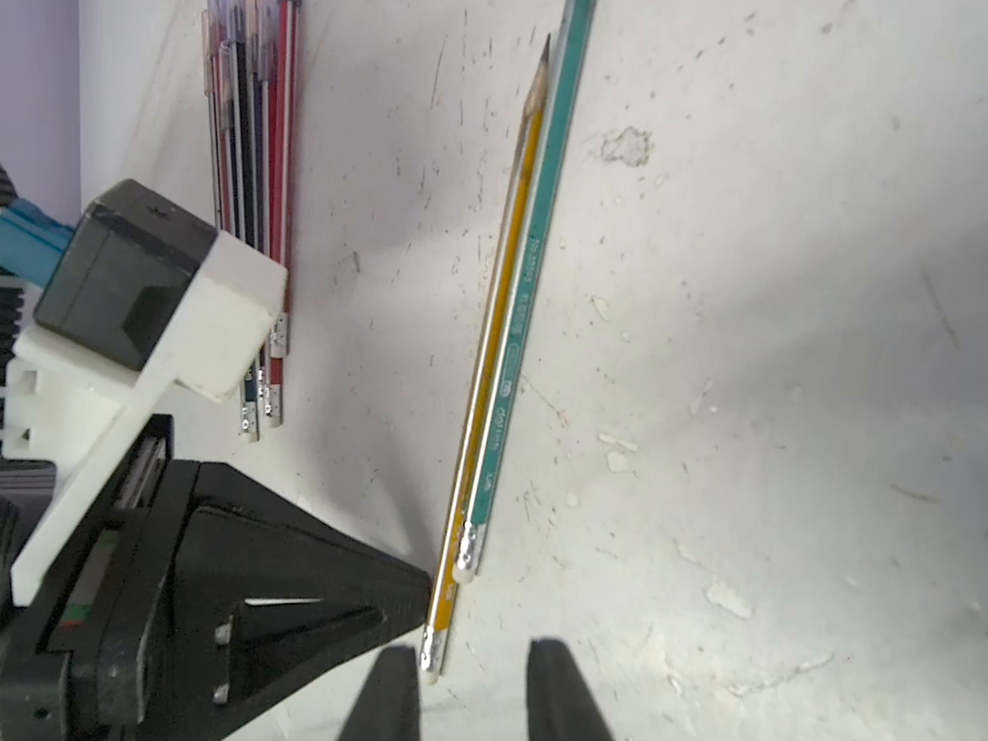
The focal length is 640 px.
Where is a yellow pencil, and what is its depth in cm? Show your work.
Pixel: (495, 311)
Endpoints: (426, 681), (546, 41)
Size in the image = sqrt((546 - 426)^2 + (681 - 41)^2) = 651 px
True size ≈ 19.0 cm
Distance from the camera = focal length * true size / size in the image = 640 * 19.0 / 651 = 18.7 cm
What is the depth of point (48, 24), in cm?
70.9
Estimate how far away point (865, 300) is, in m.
0.117
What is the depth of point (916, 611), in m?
0.111
